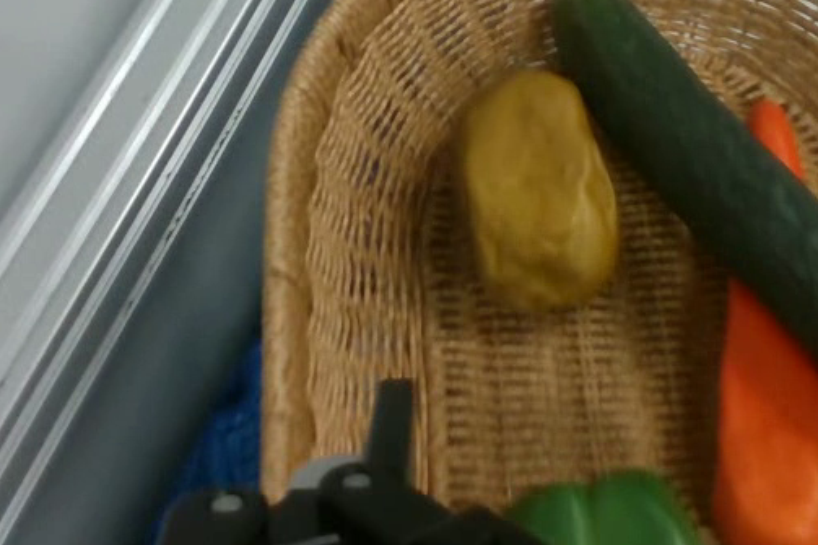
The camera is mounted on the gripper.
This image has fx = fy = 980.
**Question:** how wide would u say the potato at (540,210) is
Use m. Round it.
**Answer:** 0.05 metres.

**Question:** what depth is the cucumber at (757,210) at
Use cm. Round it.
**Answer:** 34 centimetres.

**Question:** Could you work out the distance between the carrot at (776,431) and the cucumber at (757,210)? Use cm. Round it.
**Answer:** 7 centimetres.

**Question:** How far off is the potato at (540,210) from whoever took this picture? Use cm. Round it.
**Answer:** 34 centimetres.

